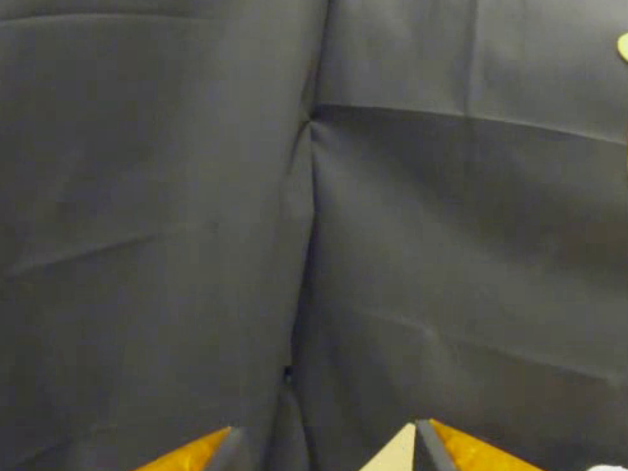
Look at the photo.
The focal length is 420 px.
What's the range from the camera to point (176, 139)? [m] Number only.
0.522

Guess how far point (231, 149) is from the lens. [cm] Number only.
57.8

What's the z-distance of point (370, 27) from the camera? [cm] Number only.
55.4

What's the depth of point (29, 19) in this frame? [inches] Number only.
13.0

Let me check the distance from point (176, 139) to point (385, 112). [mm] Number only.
306

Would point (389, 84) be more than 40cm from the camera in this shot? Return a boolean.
True

